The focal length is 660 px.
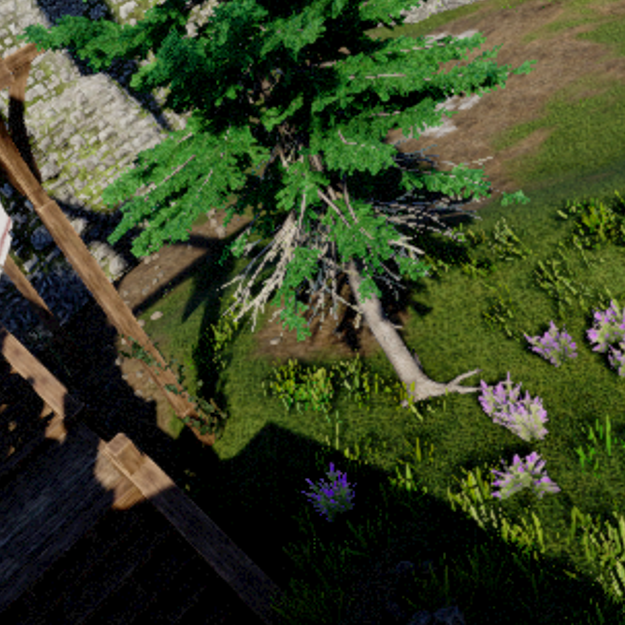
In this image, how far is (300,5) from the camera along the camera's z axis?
727cm

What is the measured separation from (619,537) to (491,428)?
2502 mm

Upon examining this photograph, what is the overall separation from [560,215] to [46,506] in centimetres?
971

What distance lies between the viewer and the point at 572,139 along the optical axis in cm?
1648

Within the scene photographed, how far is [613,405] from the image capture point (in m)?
9.16

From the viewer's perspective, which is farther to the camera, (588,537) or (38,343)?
(38,343)

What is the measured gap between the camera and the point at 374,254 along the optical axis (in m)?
7.28

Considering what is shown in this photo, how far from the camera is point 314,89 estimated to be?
24.2 feet

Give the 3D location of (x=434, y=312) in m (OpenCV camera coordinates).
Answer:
(2.03, -0.05, 12.19)

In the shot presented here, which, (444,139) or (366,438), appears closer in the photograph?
(366,438)

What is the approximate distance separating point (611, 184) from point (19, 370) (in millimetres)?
11053

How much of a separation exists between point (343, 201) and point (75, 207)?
14.9m

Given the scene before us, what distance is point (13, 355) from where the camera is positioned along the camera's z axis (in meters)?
11.5

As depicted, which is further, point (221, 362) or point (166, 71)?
point (221, 362)

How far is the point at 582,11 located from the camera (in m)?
21.8

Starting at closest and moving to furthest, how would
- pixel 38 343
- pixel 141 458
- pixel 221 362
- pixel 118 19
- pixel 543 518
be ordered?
pixel 543 518 < pixel 141 458 < pixel 221 362 < pixel 38 343 < pixel 118 19

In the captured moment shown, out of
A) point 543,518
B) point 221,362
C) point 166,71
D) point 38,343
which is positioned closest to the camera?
point 166,71

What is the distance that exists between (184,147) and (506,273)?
20.1 ft

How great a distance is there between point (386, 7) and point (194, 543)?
6813mm

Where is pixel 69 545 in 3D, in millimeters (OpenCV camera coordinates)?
(-3127, 2940, 8178)

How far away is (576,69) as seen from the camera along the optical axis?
19260 millimetres

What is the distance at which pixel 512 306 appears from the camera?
36.7ft

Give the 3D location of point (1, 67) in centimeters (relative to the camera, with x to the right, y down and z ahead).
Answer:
(-329, -259, 637)
